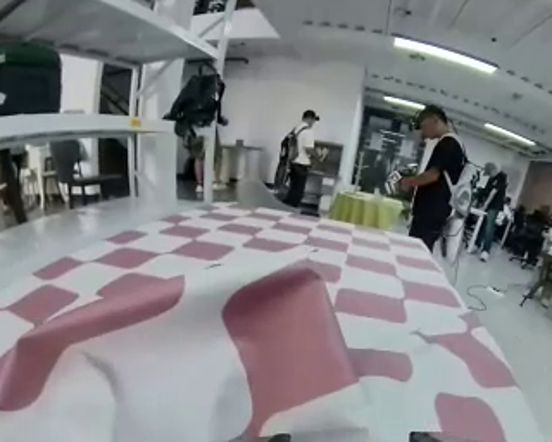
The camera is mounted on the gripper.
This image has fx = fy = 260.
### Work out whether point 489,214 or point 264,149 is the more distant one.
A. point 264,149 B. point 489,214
A

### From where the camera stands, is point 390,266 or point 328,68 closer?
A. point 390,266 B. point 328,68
A

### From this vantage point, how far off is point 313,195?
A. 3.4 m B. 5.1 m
B

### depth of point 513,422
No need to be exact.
0.1 m.

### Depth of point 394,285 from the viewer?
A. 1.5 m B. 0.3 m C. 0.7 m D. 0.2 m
B

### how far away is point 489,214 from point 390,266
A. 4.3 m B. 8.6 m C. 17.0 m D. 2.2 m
A

